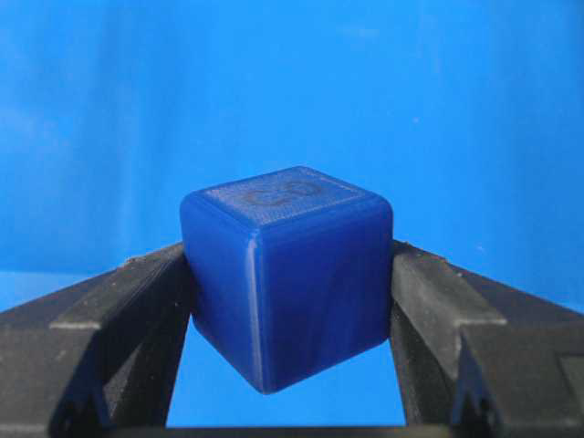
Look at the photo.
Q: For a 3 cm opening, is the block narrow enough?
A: No
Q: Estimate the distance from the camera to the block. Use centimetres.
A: 11.6 cm
